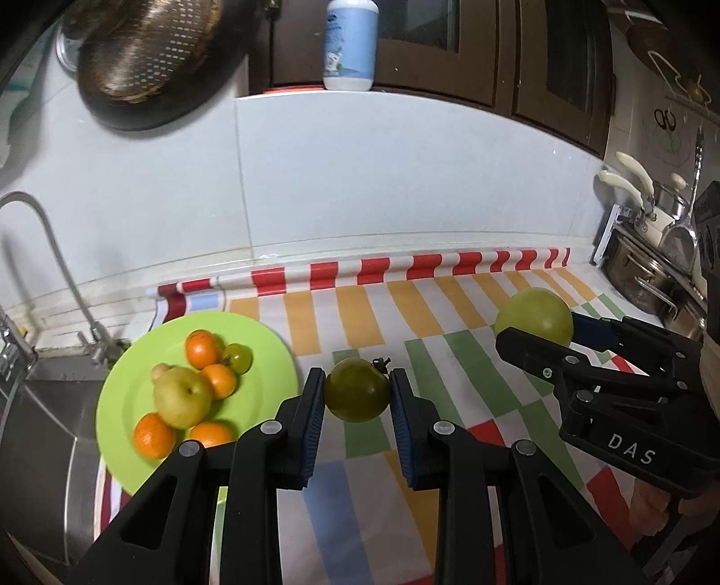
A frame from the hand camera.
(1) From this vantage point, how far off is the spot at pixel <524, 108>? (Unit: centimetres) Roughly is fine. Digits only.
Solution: 32
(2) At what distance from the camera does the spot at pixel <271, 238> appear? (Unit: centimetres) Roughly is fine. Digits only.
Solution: 33
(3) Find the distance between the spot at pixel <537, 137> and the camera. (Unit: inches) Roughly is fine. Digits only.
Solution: 12
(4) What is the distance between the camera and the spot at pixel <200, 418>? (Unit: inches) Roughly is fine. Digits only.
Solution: 7
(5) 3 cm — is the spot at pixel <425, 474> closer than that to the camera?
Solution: No
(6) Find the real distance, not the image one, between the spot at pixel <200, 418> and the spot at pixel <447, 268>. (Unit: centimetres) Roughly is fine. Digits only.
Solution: 36
